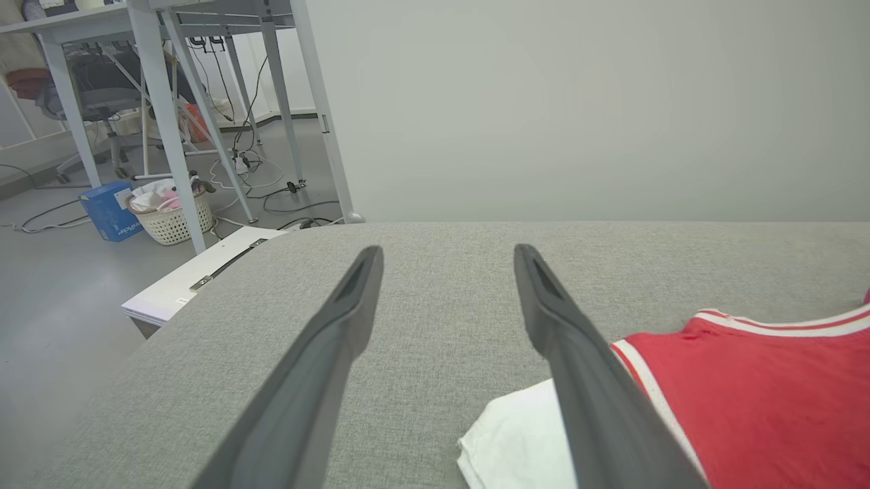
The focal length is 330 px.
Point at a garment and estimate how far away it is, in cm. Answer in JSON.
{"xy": [756, 386], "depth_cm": 18.4}
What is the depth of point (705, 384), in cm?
19.2
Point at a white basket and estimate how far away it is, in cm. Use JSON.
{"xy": [164, 225], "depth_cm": 113.4}
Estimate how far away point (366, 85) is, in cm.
57.9
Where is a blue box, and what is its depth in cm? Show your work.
Pixel: (104, 199)
Opposite edges: (103, 185), (122, 240)
Apparent span = sqrt((122 - 103)^2 + (240 - 185)^2) = 58 px
Real span: about 21.5 cm
Distance = focal length * real span / apparent span = 330 * 21.5 / 58 = 122.3 cm
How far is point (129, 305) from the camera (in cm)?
64.1
